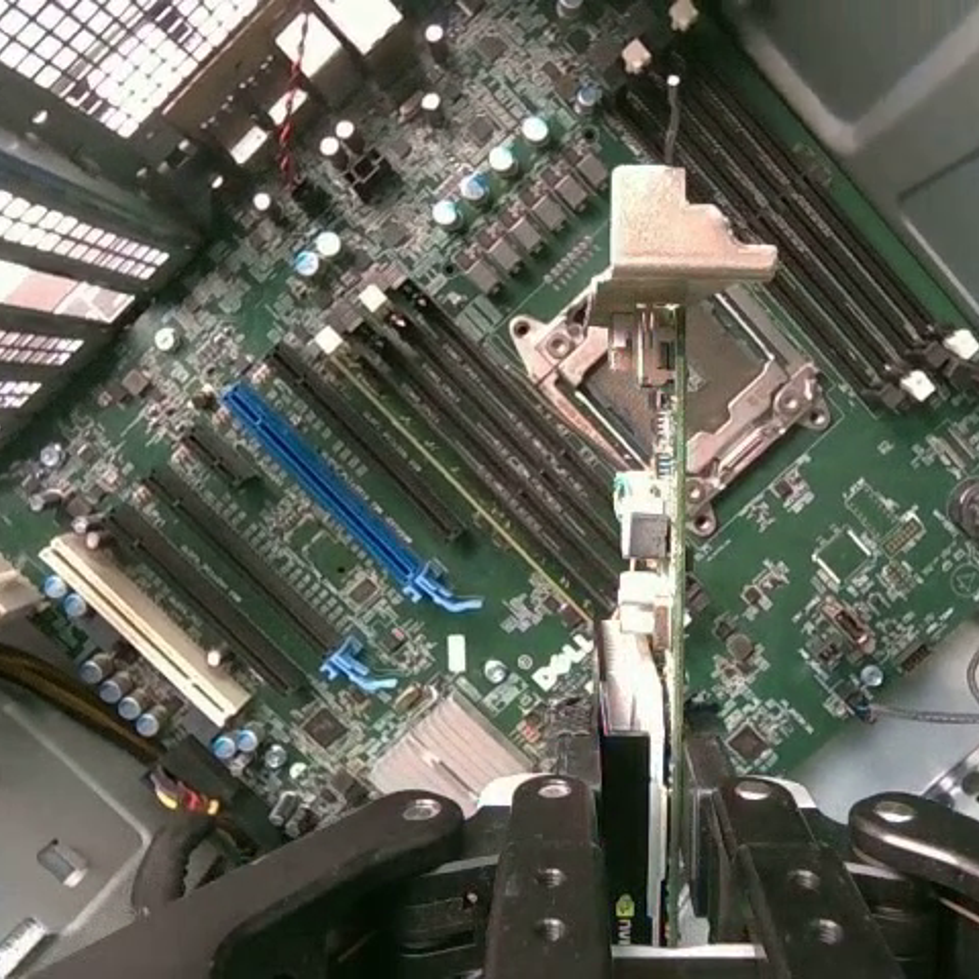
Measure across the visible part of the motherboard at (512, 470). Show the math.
Actual span: about 28.1 cm
Edges: (251, 191), (792, 769)
Span in the image = sqrt((792 - 251)^2 + (769 - 191)^2) = 792 px
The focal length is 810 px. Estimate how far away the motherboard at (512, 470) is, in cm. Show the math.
Distance = focal length * actual span / span in the image = 810 * 28.1 / 792 = 28.7 cm
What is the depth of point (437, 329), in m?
0.278
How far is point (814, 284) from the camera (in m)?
0.280
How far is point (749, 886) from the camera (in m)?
0.087
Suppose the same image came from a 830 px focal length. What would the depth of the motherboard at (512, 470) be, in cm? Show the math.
Distance = focal length * actual span / span in the image = 830 * 28.1 / 792 = 29.4 cm
